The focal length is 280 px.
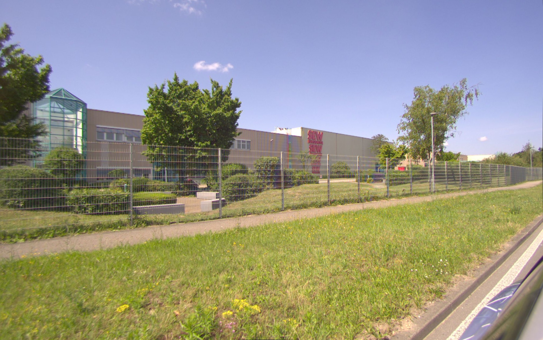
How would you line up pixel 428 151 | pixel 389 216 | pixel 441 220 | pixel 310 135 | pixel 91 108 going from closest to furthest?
pixel 441 220 < pixel 389 216 < pixel 428 151 < pixel 91 108 < pixel 310 135

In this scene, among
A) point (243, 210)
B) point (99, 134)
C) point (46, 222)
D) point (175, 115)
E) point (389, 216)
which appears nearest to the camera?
point (46, 222)

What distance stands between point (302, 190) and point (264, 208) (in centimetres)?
344

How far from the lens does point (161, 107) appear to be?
18479mm

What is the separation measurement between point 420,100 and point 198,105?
58.0 feet

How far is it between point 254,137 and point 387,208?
49.8m

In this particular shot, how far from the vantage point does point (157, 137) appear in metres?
19.8

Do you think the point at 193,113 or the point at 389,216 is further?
the point at 193,113

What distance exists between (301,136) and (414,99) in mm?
42370

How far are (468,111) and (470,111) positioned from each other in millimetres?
312

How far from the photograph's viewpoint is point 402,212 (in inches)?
345

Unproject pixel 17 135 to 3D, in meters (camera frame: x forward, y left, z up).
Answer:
(14.44, 12.91, 1.57)

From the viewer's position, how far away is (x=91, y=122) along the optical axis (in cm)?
3751

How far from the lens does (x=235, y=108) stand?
21.3m

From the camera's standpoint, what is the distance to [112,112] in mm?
39314

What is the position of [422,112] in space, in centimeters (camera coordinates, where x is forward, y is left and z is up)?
(2130, -1172, 392)

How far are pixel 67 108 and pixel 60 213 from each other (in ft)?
106

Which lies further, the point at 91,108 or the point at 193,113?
the point at 91,108

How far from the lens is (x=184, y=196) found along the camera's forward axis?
2105cm

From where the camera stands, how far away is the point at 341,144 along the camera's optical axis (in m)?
79.7

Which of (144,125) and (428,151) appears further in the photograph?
(428,151)

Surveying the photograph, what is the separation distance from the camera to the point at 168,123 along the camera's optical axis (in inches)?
748

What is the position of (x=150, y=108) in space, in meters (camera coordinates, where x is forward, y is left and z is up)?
(21.46, 8.97, 4.27)
